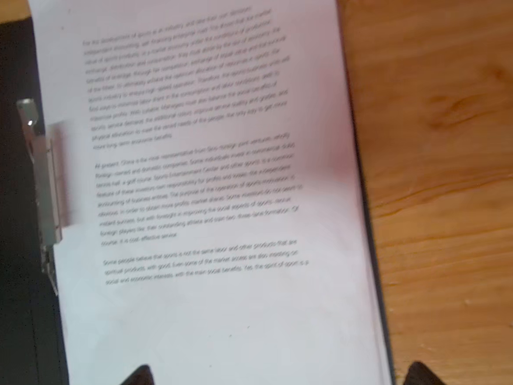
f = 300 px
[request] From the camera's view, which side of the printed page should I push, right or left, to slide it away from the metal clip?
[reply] Left
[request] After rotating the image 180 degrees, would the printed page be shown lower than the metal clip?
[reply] No
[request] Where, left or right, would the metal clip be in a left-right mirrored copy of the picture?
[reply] Right
